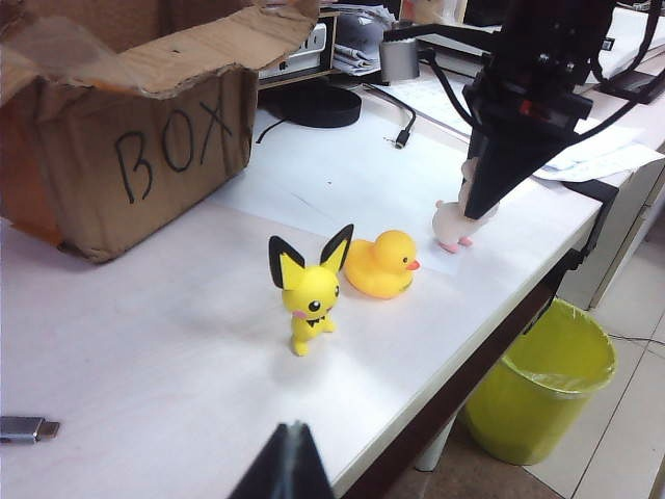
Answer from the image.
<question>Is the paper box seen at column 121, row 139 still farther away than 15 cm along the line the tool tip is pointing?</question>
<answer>yes</answer>
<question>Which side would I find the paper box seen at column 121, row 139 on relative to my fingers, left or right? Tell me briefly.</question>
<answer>From what I can see, left.</answer>
